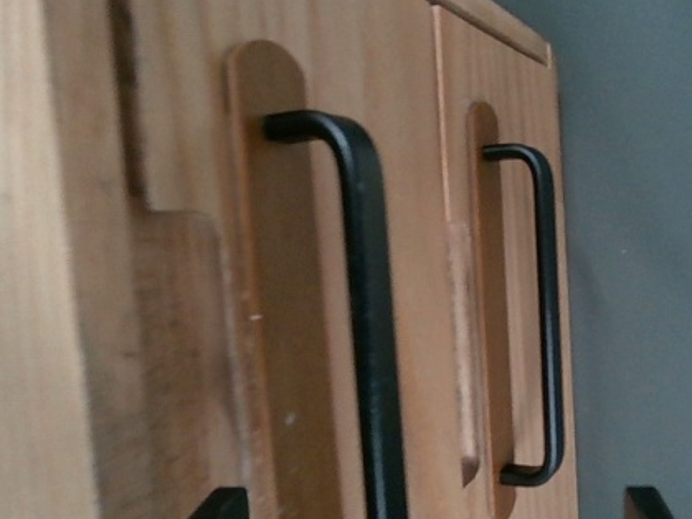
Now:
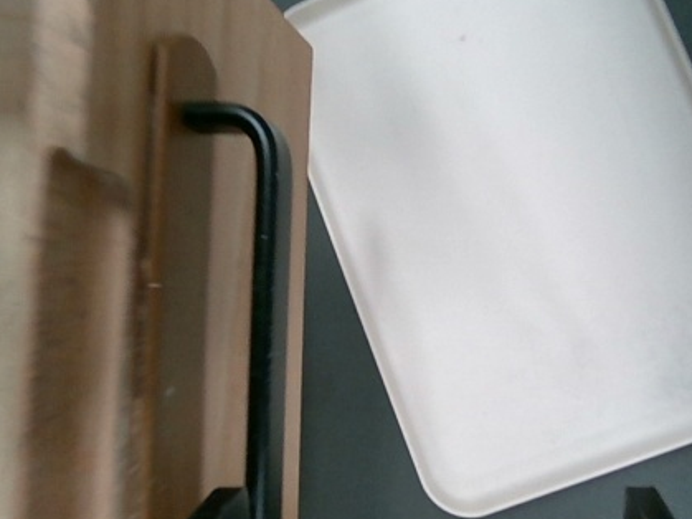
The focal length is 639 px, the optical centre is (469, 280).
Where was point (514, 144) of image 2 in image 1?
out of view
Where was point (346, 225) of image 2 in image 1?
out of view
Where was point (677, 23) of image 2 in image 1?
out of view
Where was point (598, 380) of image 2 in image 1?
out of view
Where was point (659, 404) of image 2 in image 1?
out of view
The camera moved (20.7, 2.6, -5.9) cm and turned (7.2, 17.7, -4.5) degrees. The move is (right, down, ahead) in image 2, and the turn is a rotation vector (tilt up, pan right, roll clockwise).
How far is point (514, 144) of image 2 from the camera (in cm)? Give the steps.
Match in image 1: out of view, so can't triangulate
Estimated depth ≈ 44.0 cm
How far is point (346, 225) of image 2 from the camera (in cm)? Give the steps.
Match in image 1: out of view, so can't triangulate
Estimated depth ≈ 45.6 cm
